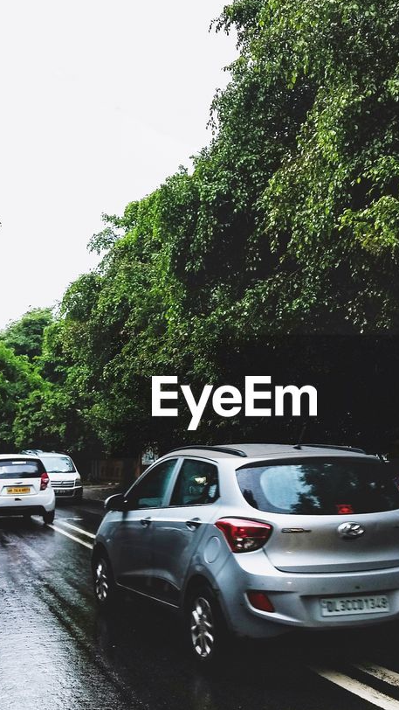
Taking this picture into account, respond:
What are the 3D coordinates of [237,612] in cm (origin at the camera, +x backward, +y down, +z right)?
(-601, 174, 26)

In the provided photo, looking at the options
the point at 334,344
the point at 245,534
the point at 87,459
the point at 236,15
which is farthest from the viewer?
the point at 87,459

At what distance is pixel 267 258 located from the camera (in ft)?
61.5

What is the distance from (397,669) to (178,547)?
1.86 meters

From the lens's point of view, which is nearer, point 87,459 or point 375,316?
point 375,316

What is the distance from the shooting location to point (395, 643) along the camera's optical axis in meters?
6.36

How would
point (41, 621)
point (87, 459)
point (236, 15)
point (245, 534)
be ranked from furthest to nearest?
point (87, 459) > point (236, 15) > point (41, 621) > point (245, 534)

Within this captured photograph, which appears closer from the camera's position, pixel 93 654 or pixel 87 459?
pixel 93 654

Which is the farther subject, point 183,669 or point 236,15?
point 236,15

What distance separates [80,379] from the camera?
3674cm

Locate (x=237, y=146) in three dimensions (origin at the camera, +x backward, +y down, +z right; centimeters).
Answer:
(-1893, -433, 80)

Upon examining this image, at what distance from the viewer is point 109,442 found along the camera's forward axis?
3391 cm

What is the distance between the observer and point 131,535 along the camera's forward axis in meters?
8.07

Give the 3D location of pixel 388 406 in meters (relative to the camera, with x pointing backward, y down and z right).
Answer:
(-18.70, 1.07, 3.95)

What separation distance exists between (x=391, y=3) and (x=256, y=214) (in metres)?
6.22

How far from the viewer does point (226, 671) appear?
6293 millimetres

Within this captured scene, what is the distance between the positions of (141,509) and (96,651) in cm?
137

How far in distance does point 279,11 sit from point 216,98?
5.88 metres

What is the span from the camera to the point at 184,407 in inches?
980

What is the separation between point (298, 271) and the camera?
16.8m

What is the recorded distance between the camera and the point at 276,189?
1467 cm

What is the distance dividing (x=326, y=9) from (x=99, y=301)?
2043 cm

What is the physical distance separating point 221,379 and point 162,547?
13662 mm
